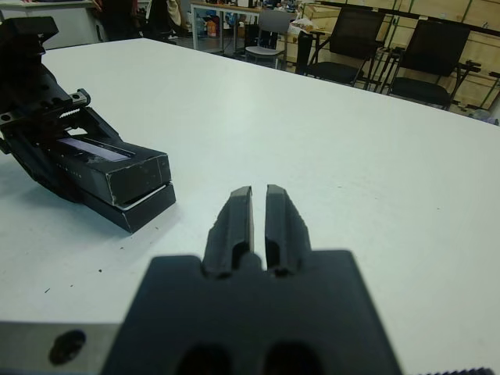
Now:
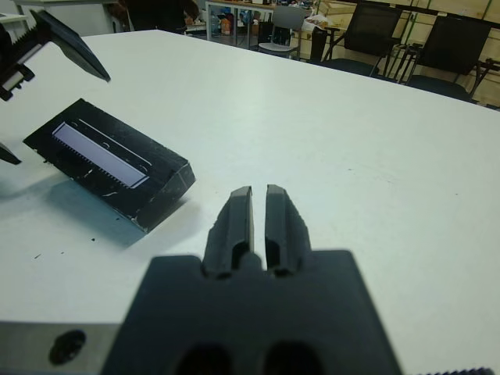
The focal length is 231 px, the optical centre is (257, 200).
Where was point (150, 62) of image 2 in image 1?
[134, 72]
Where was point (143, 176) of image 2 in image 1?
moved
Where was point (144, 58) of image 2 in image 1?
[128, 69]
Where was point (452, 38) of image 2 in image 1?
[434, 41]
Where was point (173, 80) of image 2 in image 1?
[157, 93]
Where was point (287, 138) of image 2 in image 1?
[272, 154]
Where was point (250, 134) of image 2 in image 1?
[236, 151]
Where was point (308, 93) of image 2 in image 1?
[293, 104]
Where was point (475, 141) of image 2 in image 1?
[454, 151]
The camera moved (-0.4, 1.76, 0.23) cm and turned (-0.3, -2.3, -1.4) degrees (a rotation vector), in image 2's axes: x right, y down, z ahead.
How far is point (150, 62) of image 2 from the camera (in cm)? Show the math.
Same point in image 1: (134, 72)
Lens distortion: small
Without the rotation = (134, 72) rotated by (0.3, 2.3, 1.4) degrees = (148, 70)
Shift in y = 70 - 62 = 8 px, too small to triangulate
Depth ≈ 49.2 cm
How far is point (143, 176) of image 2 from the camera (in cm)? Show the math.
Same point in image 1: it moved, so can't triangulate
Depth ≈ 15.0 cm
